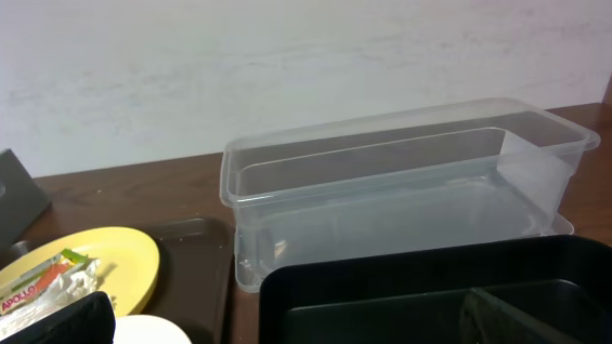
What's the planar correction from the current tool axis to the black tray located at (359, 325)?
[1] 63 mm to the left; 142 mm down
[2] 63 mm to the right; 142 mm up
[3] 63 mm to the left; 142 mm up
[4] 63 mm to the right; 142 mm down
4
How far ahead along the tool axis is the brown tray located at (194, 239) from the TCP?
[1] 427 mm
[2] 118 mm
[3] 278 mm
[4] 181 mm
3
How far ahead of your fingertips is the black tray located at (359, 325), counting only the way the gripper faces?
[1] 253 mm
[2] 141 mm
2
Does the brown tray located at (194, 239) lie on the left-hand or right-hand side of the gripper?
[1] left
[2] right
1
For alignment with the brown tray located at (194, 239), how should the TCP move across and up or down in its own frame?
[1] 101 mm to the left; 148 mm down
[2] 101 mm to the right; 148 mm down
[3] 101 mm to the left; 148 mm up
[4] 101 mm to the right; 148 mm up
1
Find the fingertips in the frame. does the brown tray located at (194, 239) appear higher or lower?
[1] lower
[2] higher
2
